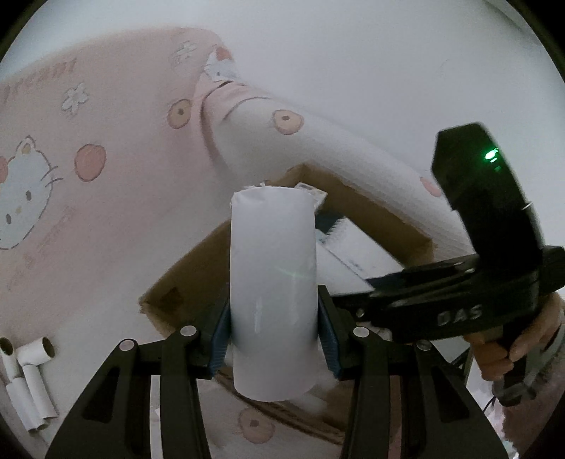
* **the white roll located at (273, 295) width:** 0.042 m
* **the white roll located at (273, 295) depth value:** 0.095 m
